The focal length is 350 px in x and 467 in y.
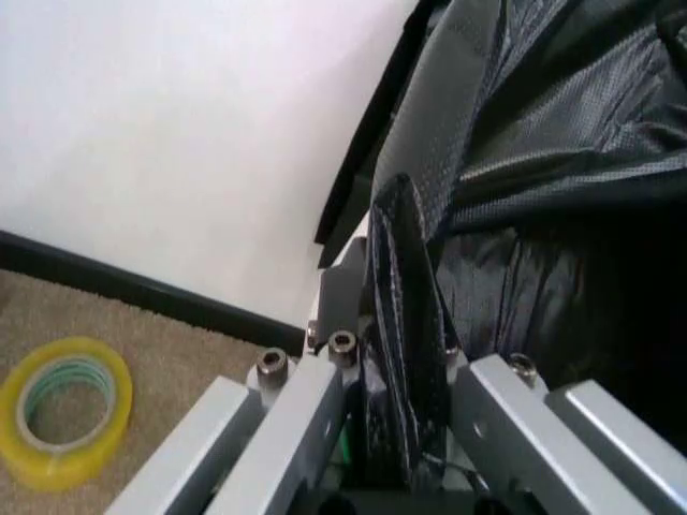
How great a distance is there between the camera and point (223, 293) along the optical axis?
1.690ft

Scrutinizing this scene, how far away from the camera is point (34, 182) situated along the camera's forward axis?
15.26 inches

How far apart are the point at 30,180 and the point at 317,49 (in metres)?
0.34

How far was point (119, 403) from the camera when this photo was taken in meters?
0.41

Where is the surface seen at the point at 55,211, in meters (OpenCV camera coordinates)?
(-0.339, -0.043, 0.412)

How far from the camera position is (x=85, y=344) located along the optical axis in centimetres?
41.4

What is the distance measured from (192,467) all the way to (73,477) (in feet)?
1.39

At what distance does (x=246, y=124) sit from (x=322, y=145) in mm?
85

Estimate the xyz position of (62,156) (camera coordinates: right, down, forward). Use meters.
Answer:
(-0.300, -0.084, 0.374)

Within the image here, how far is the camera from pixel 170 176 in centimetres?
40.0

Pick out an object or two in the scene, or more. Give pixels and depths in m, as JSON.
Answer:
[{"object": "garbage bag", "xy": [406, 323], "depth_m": 0.091}]

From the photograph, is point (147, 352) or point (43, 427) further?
point (147, 352)

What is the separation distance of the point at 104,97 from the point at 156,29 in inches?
3.17

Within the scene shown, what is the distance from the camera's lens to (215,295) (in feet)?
1.69

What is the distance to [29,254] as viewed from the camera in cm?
43.6

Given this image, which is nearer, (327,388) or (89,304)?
(327,388)

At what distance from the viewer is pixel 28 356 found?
380 mm
